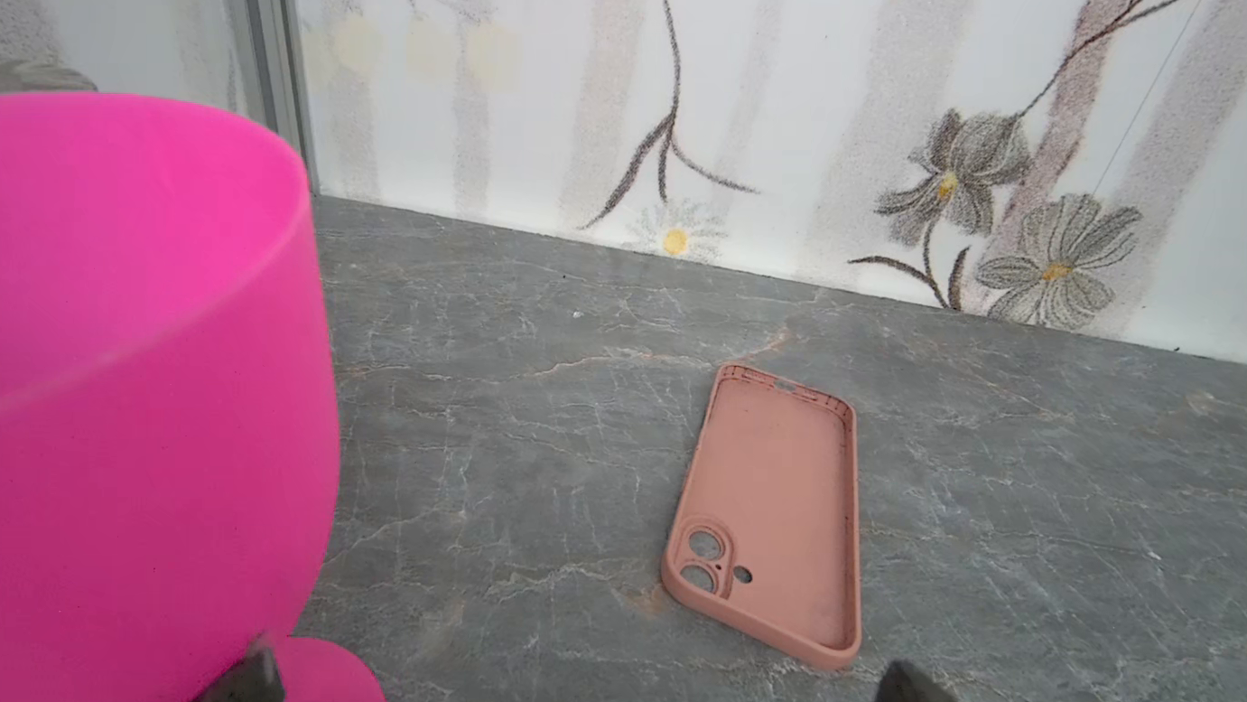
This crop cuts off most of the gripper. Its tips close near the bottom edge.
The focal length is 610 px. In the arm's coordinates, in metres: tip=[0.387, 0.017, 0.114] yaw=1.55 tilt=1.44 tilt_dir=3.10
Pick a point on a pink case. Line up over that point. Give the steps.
Pink case: pixel (758, 565)
Spot straight below the gripper: below the picture
Offset right in the picture: about 0.091 m
Offset up in the picture: about 0.106 m
Picture right, in the arm's axes = (cos(yaw), sin(yaw)) = (cos(1.55), sin(1.55)) = (0.021, 1.000)
Picture up, in the arm's axes = (-sin(yaw), cos(yaw)) = (-1.000, 0.021)
Move = offset right * picture right + offset up * picture up = 0.091 * (0.021, 1.000) + 0.106 * (-1.000, 0.021) = (-0.104, 0.093) m
Target = tip + move = (0.387, 0.017) + (-0.104, 0.093) = (0.283, 0.110) m
Distance to move = sqrt((-0.104)^2 + 0.093^2) = 0.140 m
Lined up before moving (within 0.02 m)? 0.140 >= 0.02, so no
